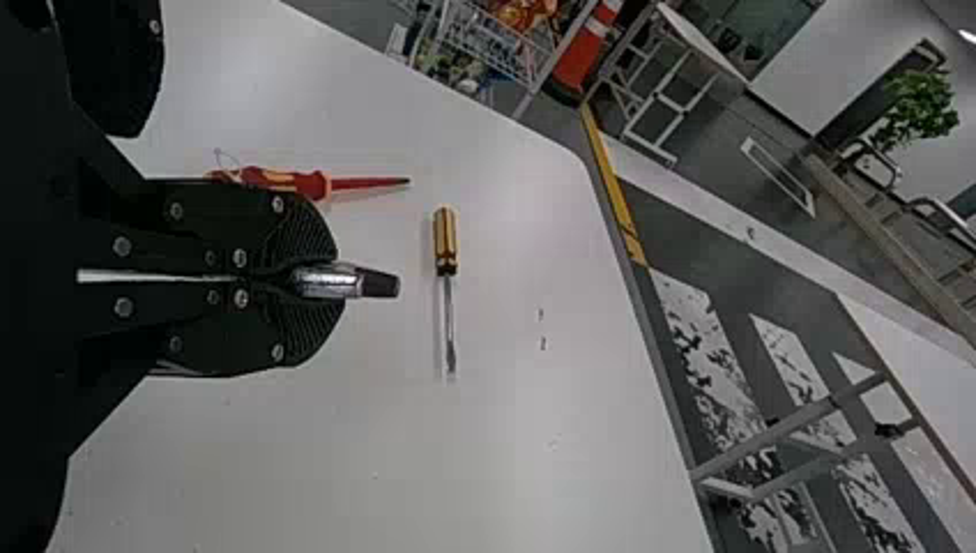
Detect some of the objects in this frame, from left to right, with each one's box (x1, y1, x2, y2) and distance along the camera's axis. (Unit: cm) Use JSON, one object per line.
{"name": "red screwdriver", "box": [207, 166, 410, 200], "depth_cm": 40.9}
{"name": "yellow screwdriver", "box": [435, 207, 458, 376], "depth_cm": 47.2}
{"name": "orange traffic barrier", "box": [550, 0, 624, 104], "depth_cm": 326.7}
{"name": "white metal frame table", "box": [691, 295, 976, 551], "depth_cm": 98.2}
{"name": "green potted plant", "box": [868, 69, 960, 154], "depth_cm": 599.7}

